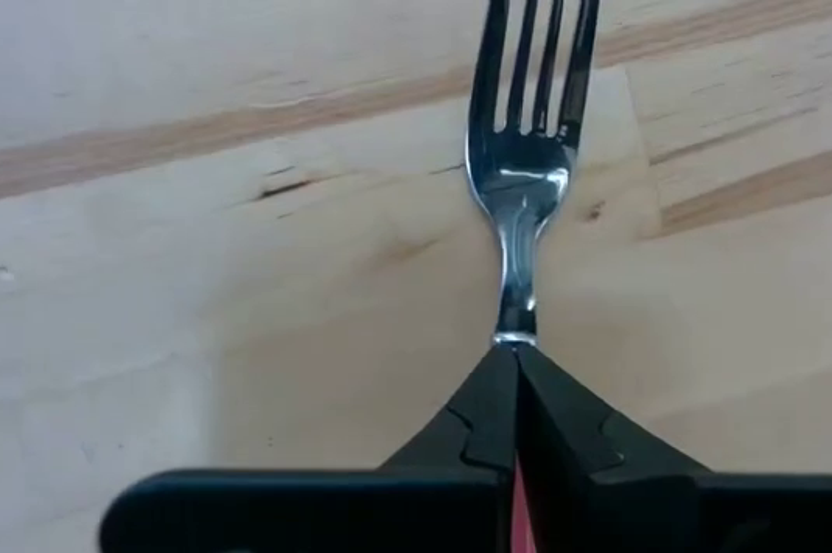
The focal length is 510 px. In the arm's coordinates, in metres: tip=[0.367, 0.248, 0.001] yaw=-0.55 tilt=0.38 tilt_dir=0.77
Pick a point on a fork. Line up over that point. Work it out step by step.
Fork: at (520, 162)
Going straight down, the gripper lands at: (519, 368)
Gap right in the picture ≈ -0.001 m
Gap up in the picture ≈ 0.045 m
Picture right, in the arm's axes = (cos(yaw), sin(yaw)) = (cos(-0.55), sin(-0.55)) = (0.853, -0.523)
Picture up, in the arm's axes = (-sin(yaw), cos(yaw)) = (0.523, 0.853)
Move = gap right × picture right + gap up × picture up = -0.001 × (0.853, -0.523) + 0.045 × (0.523, 0.853) = (0.023, 0.039) m
Target = tip + move = (0.367, 0.248) + (0.023, 0.039) = (0.390, 0.287) m
Distance to move = √(0.023² + 0.039²) = 0.045 m
Lined up before the move (within 0.02 m)? 0.045 ≥ 0.02, so no
